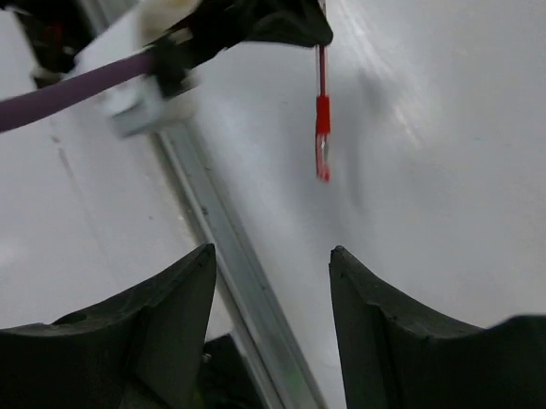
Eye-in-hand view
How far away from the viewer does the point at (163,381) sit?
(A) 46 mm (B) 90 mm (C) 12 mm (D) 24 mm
B
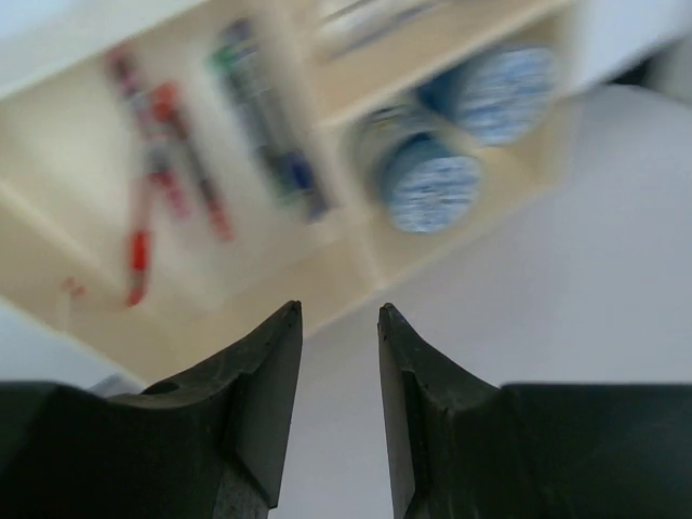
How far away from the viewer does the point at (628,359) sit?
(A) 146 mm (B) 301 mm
B
